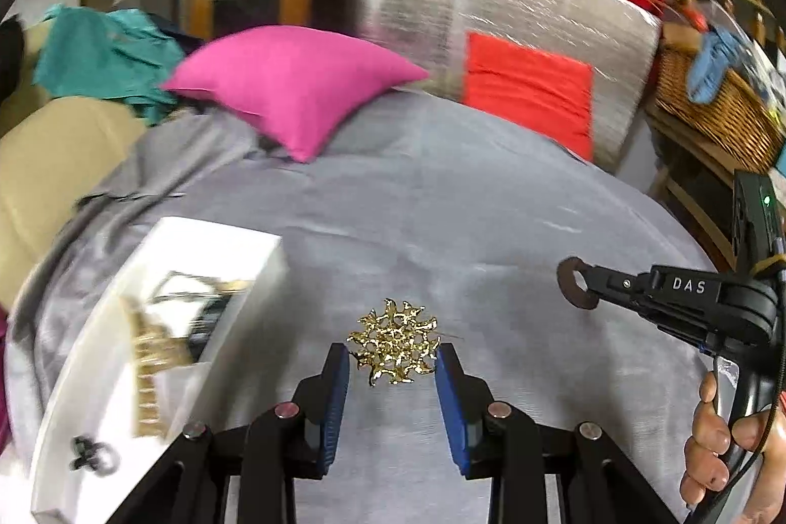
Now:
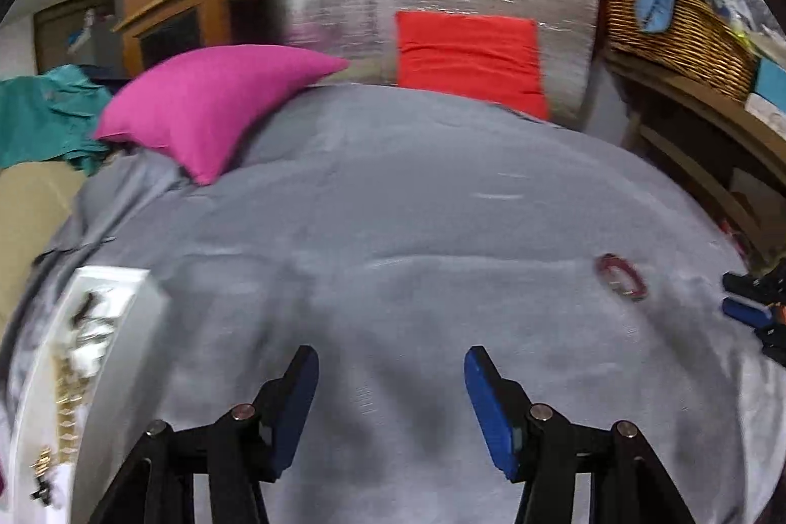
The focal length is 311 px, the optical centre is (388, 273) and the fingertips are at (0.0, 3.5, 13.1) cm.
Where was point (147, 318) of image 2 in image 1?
[264, 286]
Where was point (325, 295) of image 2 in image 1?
[439, 288]
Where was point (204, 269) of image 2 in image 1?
[316, 244]
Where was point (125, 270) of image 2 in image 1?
[244, 231]
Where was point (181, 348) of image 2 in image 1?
[306, 320]
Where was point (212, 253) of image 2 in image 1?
[318, 230]
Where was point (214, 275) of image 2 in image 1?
[329, 252]
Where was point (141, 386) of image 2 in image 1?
[248, 356]
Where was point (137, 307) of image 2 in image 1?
[264, 271]
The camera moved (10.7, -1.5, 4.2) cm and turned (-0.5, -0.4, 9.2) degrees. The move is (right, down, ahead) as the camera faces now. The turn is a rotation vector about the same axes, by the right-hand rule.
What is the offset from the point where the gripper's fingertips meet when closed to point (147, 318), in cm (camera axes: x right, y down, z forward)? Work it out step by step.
Same point in image 1: (264, 286)
Lens distortion: too large to triangulate
Depth: about 20.4 cm
Right of the camera: about -20.5 cm
Down from the camera: about 3.9 cm
From the fingertips = (right, down, depth) - fingertips = (-20.5, 3.9, 20.4) - (0.0, 3.5, 13.1) = (-20.5, 0.4, 7.3) cm
If I closed now, would that point be between the fingertips? no
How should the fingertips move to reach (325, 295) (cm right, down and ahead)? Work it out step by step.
Same point in image 1: (439, 288)
Lens distortion: small
Without the rotation = (439, 288) rotated by (0.5, 0.4, -9.2) degrees = (443, 277)
Shift in x = 443 - 325 = 118 px
Pixels from centre = 443 - 388 = 55 px
Depth = (focal length * move right - pixels from centre * move ahead) / shift = (311 * 10.7 - 55 * 4.2) / 118 = (3327.7 - 231) / 118 = 3096.7 / 118 = 26.2 cm
Right of the camera = (x - centre x) * depth / focal length = (325 - 388) * 26.2 / 311 = -5.3 cm
Down from the camera = (y - centre y) * depth / focal length = (295 - 273) * 26.2 / 311 = 1.9 cm
From the fingertips = (right, down, depth) - fingertips = (-5.3, 1.9, 26.2) - (0.0, 3.5, 13.1) = (-5.3, -1.6, 13.1) cm
If I closed now, would that point be between the fingertips? no
